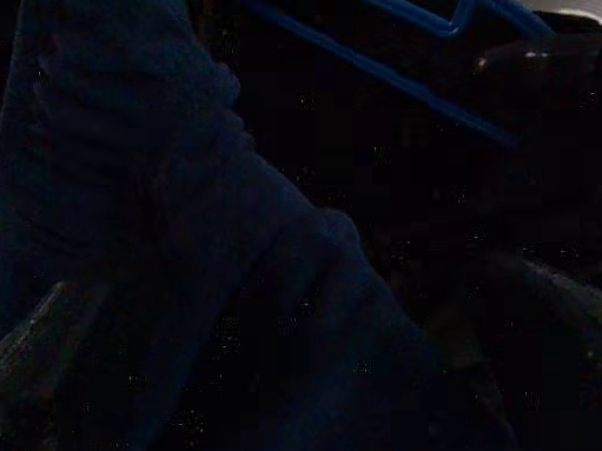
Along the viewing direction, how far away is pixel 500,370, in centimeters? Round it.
9 centimeters
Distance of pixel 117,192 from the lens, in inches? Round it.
4 inches
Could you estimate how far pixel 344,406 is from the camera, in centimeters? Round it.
10 centimeters
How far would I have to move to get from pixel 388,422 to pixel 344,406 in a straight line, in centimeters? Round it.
1 centimeter
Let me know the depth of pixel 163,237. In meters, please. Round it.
0.11 meters
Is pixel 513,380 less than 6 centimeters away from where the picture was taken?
no
